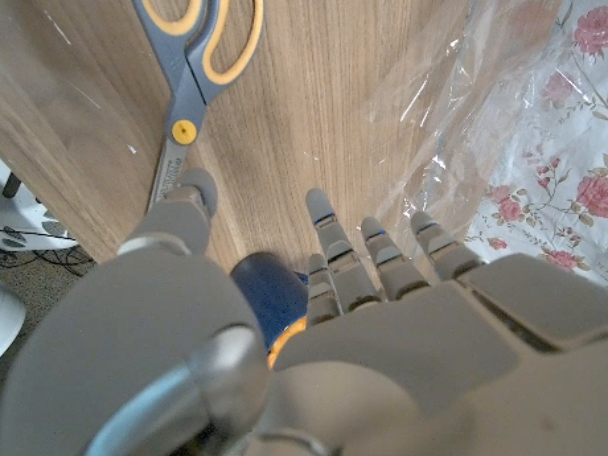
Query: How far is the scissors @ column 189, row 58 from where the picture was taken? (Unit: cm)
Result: Roughly 20.2 centimeters.
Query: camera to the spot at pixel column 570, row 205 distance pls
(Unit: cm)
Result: Roughly 60.6 centimeters.
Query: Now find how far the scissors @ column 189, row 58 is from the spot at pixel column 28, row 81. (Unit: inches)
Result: Roughly 3.4 inches.
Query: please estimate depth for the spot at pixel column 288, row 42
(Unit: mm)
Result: Roughly 246 millimeters.
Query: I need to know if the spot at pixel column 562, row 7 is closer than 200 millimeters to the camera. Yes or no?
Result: No.
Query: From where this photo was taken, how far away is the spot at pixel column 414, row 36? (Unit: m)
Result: Roughly 0.321 meters.
